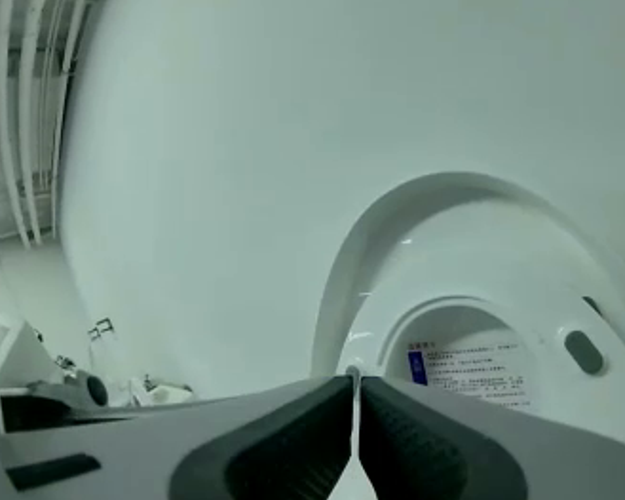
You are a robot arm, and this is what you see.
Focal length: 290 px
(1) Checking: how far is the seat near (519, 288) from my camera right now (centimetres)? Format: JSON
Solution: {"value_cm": 24.4}
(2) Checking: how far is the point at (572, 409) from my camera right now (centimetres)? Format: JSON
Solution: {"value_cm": 20.3}
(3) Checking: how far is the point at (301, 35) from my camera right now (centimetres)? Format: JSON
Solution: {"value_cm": 38.2}
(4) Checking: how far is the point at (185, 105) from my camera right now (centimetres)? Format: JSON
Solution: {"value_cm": 60.2}
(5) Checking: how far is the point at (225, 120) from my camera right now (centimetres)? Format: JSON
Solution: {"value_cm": 51.5}
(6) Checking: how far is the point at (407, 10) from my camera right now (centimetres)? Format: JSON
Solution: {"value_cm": 28.1}
